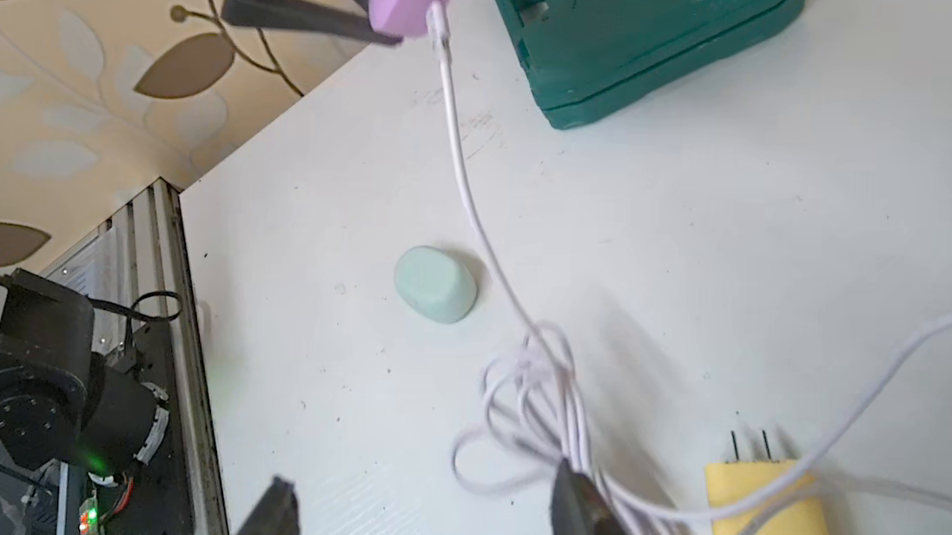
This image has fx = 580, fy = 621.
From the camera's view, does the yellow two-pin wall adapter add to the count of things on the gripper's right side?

Yes.

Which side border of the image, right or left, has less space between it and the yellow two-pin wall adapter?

Right.

